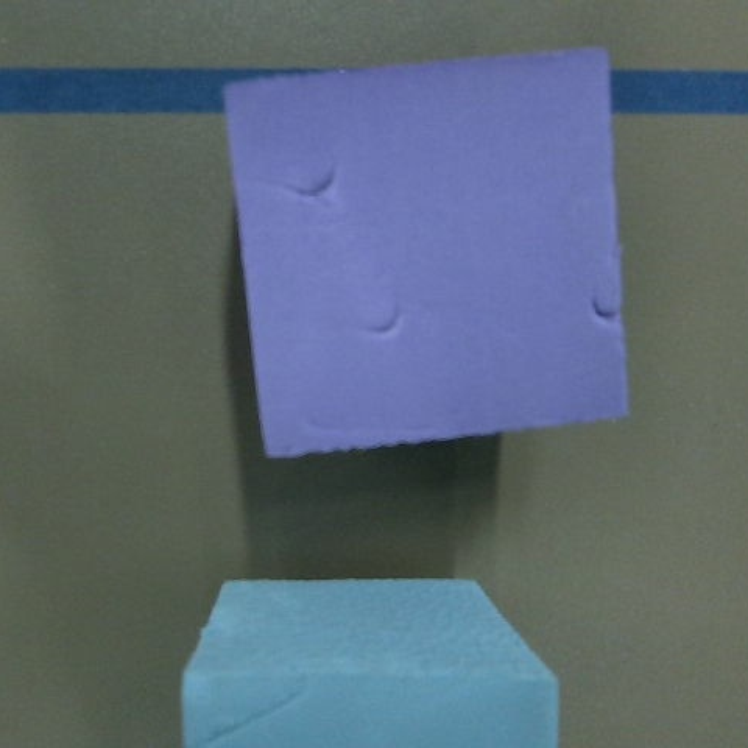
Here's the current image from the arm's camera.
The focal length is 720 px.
The true width of the purple block seen at (430, 250) is 0.061 m.
The vector from the purple block seen at (430, 250) to the blue block seen at (366, 663) has a length of 0.067 m.
